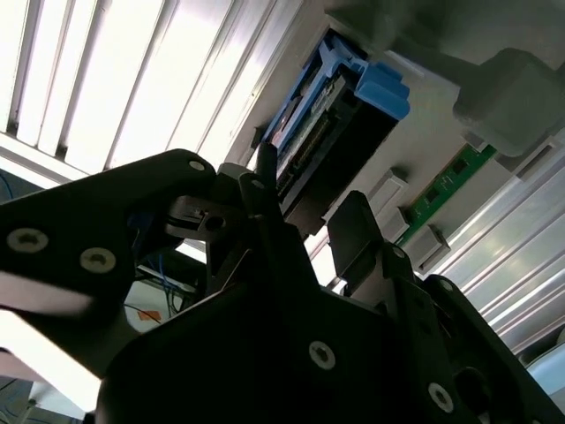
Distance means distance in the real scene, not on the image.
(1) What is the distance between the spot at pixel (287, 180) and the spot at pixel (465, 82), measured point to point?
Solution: approximately 7.7cm
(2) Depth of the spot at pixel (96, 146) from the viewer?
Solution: approximately 28.8cm
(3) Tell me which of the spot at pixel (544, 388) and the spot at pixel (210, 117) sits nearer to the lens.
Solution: the spot at pixel (210, 117)
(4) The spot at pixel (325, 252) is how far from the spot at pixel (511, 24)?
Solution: approximately 22.3cm
